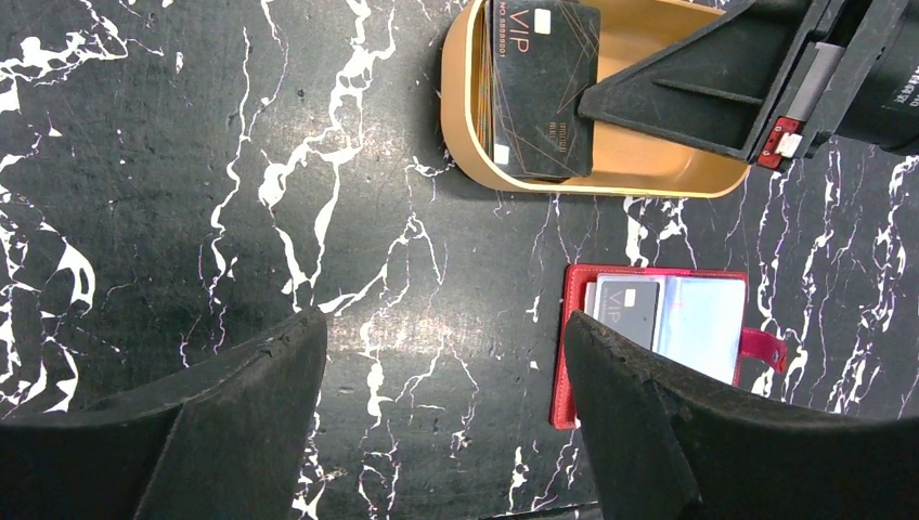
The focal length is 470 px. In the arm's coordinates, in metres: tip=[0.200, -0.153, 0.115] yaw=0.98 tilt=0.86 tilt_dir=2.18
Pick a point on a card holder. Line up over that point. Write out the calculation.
Card holder: pixel (761, 346)
Going straight down, the gripper lands at: (371, 282)
Offset right in the image ≈ 0.278 m
Offset up in the image ≈ -0.057 m
Image right, in the arm's axes = (cos(yaw), sin(yaw)) = (cos(0.98), sin(0.98)) = (0.557, 0.830)
Image up, in the arm's axes = (-sin(yaw), cos(yaw)) = (-0.830, 0.557)
Move = offset right * image right + offset up * image up = 0.278 * (0.557, 0.830) + (-0.057) * (-0.830, 0.557) = (0.202, 0.199) m
Target = tip + move = (0.200, -0.153) + (0.202, 0.199) = (0.402, 0.046) m
Length of the move = sqrt(0.202^2 + 0.199^2) = 0.284 m
Lined up before the move (within 0.02 m)? 0.284 >= 0.02, so no
